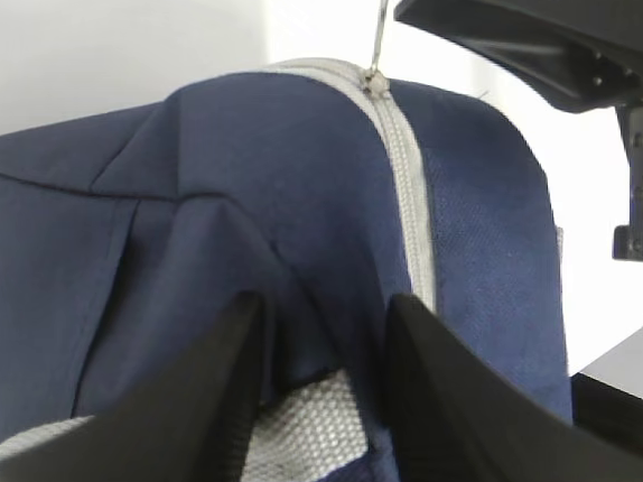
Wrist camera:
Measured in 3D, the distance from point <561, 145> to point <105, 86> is 42 centimetres.
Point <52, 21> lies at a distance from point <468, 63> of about 31 centimetres.
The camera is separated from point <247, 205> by 12 centimetres.
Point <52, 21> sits 27 centimetres from the camera.
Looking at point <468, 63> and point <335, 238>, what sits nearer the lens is point <335, 238>.
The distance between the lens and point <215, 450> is 7 centimetres.
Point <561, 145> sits 53 centimetres from the camera.
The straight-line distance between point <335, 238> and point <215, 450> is 6 centimetres.
